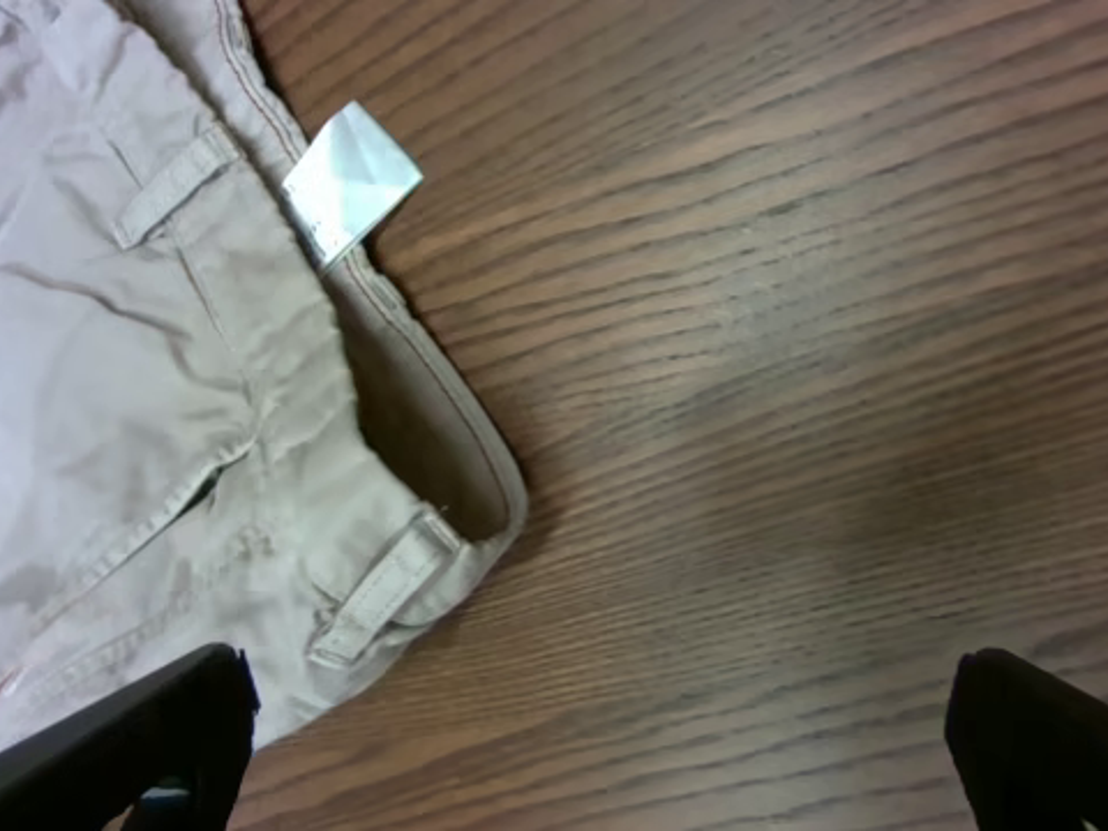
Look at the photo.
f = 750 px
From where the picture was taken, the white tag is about 9.7 in away.
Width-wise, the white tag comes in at 1.6 in.
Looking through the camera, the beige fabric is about 10.5 in away.
